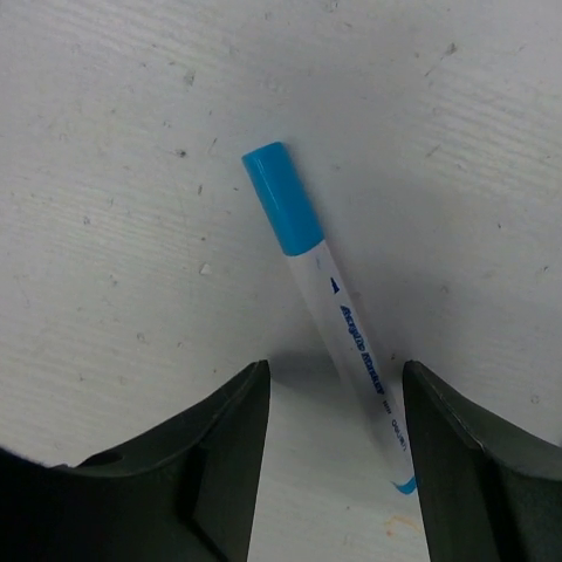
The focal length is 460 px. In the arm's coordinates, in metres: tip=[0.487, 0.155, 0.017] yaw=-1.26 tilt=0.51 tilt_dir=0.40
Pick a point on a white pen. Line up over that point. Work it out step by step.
White pen: at (354, 345)
Spot straight below the gripper: (335, 343)
Error right in the picture ≈ 0.006 m
Error up in the picture ≈ 0.003 m
Picture right, in the arm's axes = (cos(yaw), sin(yaw)) = (cos(-1.26), sin(-1.26)) = (0.306, -0.952)
Picture up, in the arm's axes = (-sin(yaw), cos(yaw)) = (0.952, 0.306)
Move = error right * picture right + error up * picture up = 0.006 * (0.306, -0.952) + 0.003 * (0.952, 0.306) = (0.005, -0.005) m
Target = tip + move = (0.487, 0.155) + (0.005, -0.005) = (0.492, 0.150) m
Length of the move = sqrt(0.005^2 + (-0.005)^2) = 0.007 m
Lined up to begin with (within 0.02 m)? 0.007 < 0.02, so yes
